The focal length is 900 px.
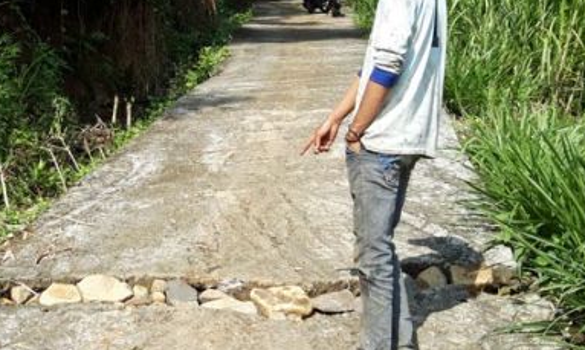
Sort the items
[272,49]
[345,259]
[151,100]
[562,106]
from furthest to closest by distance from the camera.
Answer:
[272,49]
[151,100]
[562,106]
[345,259]

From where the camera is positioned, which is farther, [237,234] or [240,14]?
[240,14]

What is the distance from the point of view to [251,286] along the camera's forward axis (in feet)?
12.3

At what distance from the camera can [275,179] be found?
5147 millimetres

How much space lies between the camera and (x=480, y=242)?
164 inches

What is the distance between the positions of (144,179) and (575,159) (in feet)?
8.03

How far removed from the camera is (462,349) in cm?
331

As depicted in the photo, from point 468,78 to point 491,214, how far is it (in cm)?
225

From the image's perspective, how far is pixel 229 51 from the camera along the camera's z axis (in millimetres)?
11368

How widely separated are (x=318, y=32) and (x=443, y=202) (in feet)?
28.9

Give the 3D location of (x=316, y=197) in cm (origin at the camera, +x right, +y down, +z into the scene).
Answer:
(13, 12, 481)

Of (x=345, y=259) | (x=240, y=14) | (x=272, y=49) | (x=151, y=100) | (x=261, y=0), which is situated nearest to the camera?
(x=345, y=259)

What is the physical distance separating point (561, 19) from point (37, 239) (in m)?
3.59

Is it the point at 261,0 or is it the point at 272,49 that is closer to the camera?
the point at 272,49

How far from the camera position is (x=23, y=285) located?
3725 mm

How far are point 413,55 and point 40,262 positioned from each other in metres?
1.99

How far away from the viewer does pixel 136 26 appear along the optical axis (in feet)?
29.4

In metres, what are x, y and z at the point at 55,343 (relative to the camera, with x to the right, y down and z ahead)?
(-0.87, 0.62, 3.28)

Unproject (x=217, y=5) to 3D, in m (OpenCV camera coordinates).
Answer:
(-1.27, -2.88, 15.12)

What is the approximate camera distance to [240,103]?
7.46m

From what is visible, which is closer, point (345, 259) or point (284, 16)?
point (345, 259)

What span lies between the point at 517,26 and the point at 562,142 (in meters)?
2.32

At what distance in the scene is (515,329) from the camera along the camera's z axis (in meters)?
3.43
